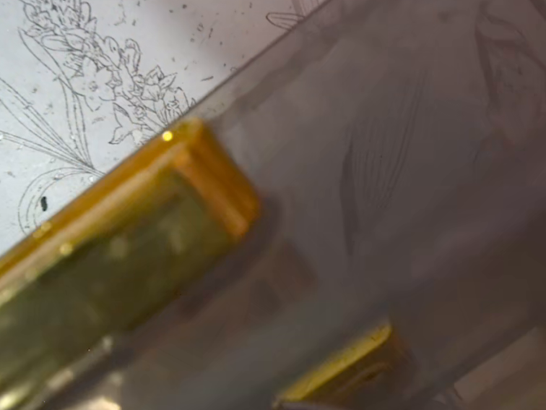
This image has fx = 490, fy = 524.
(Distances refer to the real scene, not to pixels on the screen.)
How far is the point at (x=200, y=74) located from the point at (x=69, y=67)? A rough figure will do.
0.06 m
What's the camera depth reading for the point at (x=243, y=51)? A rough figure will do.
0.24 m
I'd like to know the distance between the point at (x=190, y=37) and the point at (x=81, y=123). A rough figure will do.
0.07 m
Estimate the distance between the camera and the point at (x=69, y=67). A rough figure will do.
0.22 m
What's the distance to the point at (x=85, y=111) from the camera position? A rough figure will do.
0.24 m
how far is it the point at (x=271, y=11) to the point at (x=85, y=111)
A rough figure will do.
0.10 m
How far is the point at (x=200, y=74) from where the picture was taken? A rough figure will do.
0.24 m
